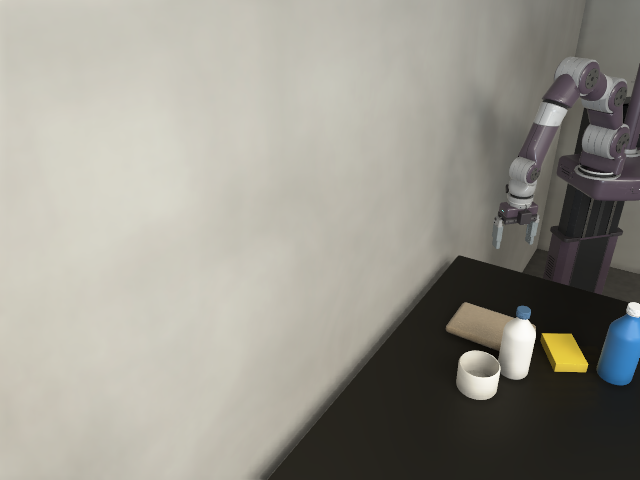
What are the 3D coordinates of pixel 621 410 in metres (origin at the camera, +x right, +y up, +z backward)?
(0.717, -0.405, -1.176)

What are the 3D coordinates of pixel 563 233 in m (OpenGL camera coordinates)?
(0.934, 0.025, -1.897)

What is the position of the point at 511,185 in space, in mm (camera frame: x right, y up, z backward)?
(532, 152, -1375)

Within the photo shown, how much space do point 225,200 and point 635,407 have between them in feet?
3.567

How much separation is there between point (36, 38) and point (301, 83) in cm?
46.1

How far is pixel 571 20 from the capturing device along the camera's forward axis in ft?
8.450

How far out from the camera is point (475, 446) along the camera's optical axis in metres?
1.108

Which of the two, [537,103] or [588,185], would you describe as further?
[537,103]

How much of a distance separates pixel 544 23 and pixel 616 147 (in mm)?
972

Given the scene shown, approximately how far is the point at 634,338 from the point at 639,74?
88.0 cm

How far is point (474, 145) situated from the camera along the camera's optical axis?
5.849 feet

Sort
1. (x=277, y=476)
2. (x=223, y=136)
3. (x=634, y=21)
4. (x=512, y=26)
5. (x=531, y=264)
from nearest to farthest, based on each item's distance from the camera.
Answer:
(x=223, y=136) < (x=277, y=476) < (x=512, y=26) < (x=634, y=21) < (x=531, y=264)

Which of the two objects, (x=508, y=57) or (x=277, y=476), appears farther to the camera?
(x=508, y=57)

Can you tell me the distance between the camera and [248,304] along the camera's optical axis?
3.027 feet

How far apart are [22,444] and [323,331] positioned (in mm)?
692

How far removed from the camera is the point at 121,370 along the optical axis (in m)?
0.715

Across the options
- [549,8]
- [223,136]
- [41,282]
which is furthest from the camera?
[549,8]

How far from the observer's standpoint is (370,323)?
1.416 metres

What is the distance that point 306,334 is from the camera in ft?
3.707

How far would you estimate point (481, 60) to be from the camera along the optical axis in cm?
161.9

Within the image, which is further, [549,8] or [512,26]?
[549,8]

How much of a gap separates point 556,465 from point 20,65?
118.4 cm

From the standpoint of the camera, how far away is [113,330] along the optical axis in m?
0.685
